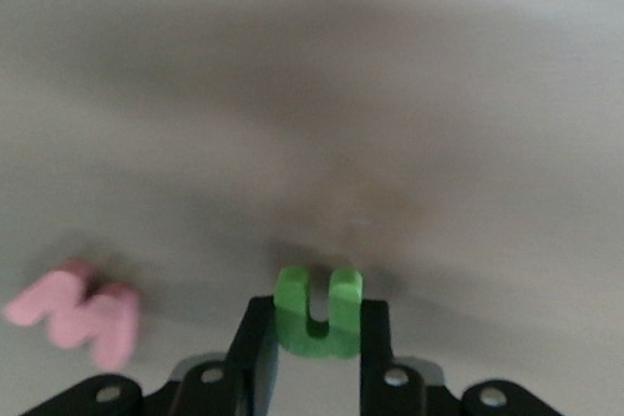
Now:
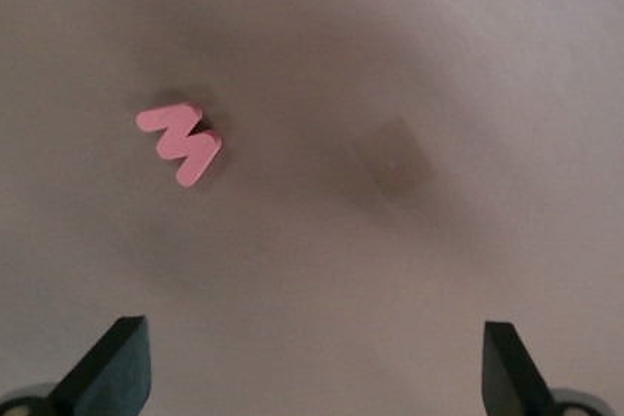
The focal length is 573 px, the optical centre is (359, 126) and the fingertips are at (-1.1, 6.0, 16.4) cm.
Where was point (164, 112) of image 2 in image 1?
[35, 293]
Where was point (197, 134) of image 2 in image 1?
[91, 300]
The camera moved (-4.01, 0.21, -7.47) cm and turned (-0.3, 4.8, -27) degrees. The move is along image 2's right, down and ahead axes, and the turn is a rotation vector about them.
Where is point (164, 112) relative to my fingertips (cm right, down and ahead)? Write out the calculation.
In image 1: (35, 293)
Lens distortion: small
With the camera's turn undone = (35, 293) rotated by (0.3, -4.8, 27) degrees = (-73, 113)
Shift in x = -73 - 164 = -237 px
Pixels from centre = -73 - 359 = -432 px
Depth = (focal length * move right - pixels from centre * move ahead) / shift = (573 * (-4.01) - (-432) * (-7.47)) / (-237) = (-2297.73 - 3227.04) / (-237) = -5524.77 / (-237) = 23.3 cm
Right of the camera = (x - centre x) * depth / focal length = (164 - 359) * 23.3 / 573 = -7.9 cm
Down from the camera = (y - centre y) * depth / focal length = (112 - 126) * 23.3 / 573 = -0.6 cm
Offset = (right, down, depth) - fingertips = (-7.9, -0.6, 23.3) - (-1.1, 6.0, 16.4) = (-6.8, -6.6, 6.9) cm
If I closed now, would that point be between the fingertips? no
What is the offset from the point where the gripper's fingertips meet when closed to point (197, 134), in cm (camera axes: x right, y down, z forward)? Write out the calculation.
In image 1: (91, 300)
Lens distortion: small
With the camera's turn undone = (91, 300) rotated by (0.3, -4.8, 27) degrees = (-21, 147)
Shift in x = -21 - 197 = -218 px
Pixels from centre = -21 - 359 = -380 px
Depth = (focal length * move right - pixels from centre * move ahead) / shift = (573 * (-4.01) - (-380) * (-7.47)) / (-218) = (-2297.73 - 2838.6) / (-218) = -5136.33 / (-218) = 23.6 cm
Right of the camera = (x - centre x) * depth / focal length = (197 - 359) * 23.6 / 573 = -6.7 cm
Down from the camera = (y - centre y) * depth / focal length = (134 - 126) * 23.6 / 573 = 0.3 cm
Offset = (right, down, depth) - fingertips = (-6.7, 0.3, 23.6) - (-1.1, 6.0, 16.4) = (-5.6, -5.7, 7.2) cm
If I closed now, would that point be between the fingertips? no
